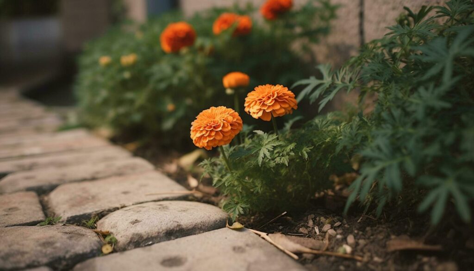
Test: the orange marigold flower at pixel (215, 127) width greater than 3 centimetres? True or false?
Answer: True
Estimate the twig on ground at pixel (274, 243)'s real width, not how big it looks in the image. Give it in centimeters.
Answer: Maybe 0.3 centimetres.
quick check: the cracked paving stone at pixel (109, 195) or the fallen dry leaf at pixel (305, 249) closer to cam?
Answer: The fallen dry leaf is in front.
